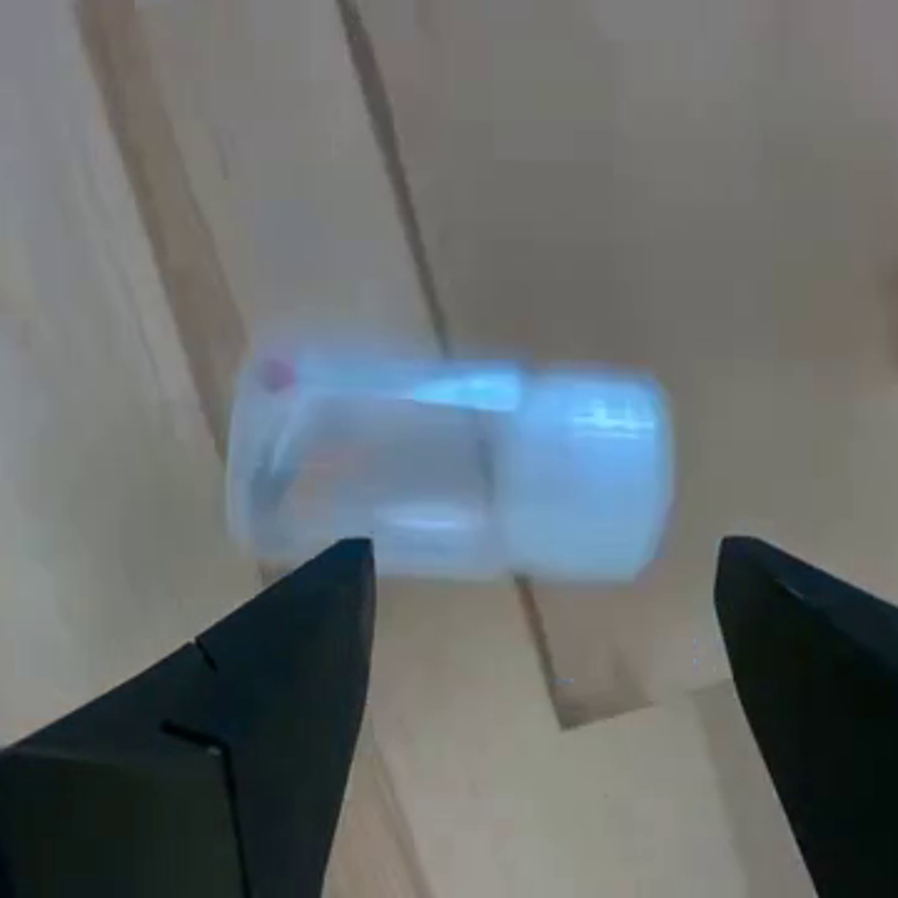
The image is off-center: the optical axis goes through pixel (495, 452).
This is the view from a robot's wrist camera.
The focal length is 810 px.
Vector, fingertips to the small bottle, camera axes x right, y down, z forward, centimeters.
[-1.2, -1.6, 3.8]
